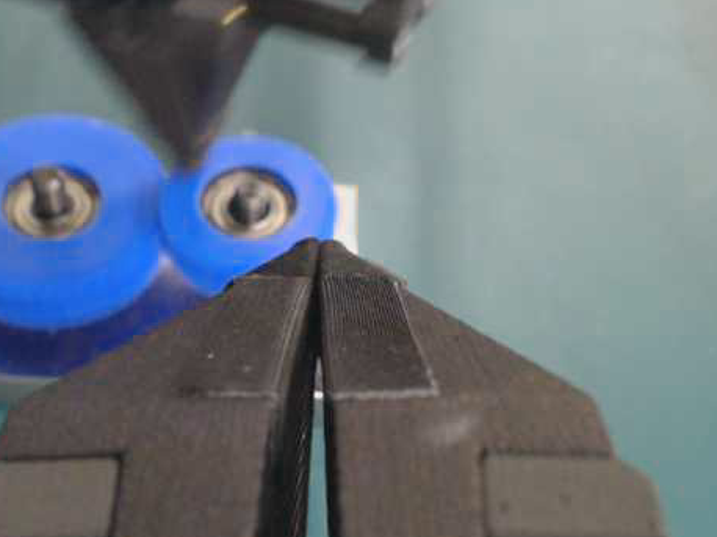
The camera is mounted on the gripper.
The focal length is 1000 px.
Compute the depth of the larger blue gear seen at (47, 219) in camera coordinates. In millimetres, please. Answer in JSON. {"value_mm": 342}
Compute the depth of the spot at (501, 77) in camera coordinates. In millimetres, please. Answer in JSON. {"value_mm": 504}
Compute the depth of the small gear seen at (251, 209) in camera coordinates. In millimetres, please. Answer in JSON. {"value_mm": 343}
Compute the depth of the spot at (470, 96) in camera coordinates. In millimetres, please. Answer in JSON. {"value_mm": 494}
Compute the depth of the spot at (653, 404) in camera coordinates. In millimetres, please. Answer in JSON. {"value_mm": 405}
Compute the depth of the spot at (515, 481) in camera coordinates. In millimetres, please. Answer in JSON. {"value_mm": 78}
